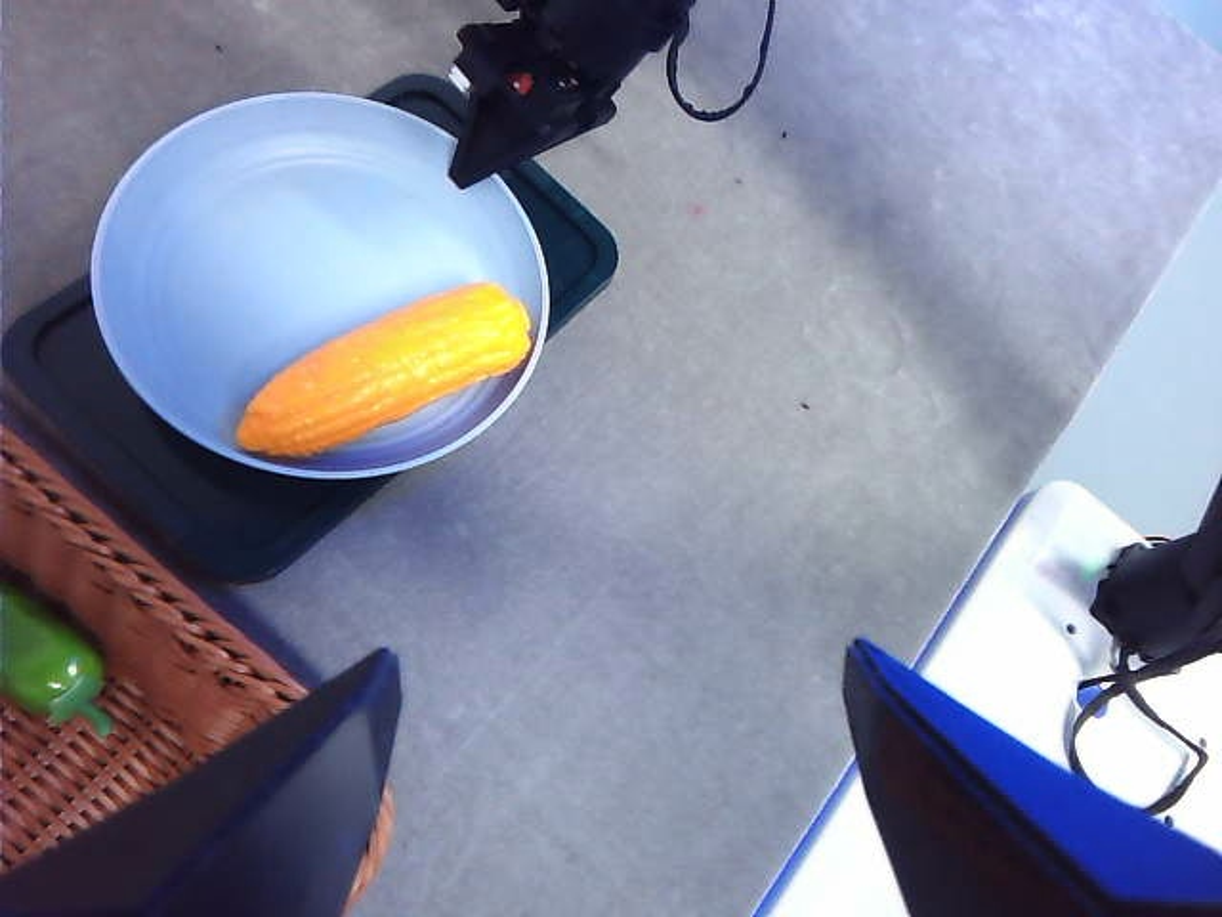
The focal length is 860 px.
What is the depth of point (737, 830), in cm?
40.4
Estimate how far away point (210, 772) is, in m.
0.087
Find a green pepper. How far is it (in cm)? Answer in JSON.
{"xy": [48, 669], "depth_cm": 31.5}
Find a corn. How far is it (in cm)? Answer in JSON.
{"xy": [382, 367], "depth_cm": 39.5}
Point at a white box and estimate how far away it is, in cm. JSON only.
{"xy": [1041, 631], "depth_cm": 48.2}
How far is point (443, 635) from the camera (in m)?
0.402
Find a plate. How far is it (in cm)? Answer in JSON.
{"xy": [287, 211], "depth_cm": 45.0}
